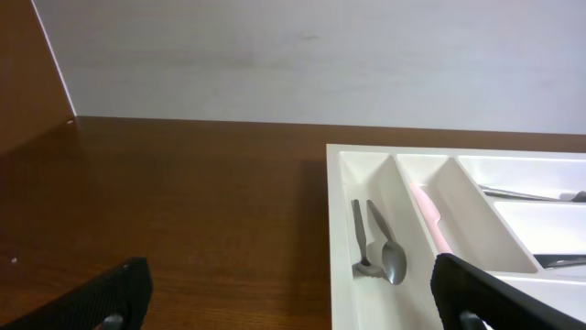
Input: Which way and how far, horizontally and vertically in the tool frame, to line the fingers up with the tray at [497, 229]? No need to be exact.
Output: The gripper should go 21 cm right and 12 cm down.
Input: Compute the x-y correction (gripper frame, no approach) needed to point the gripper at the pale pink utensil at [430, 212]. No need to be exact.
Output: Go 18 cm right and 15 cm down.
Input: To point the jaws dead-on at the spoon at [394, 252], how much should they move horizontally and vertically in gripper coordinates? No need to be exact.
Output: Go 10 cm right and 14 cm down.
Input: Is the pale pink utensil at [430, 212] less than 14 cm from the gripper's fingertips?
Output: no
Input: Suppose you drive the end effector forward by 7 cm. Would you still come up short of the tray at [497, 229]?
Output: yes
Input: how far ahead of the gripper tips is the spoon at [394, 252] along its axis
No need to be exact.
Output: Close to 16 cm.
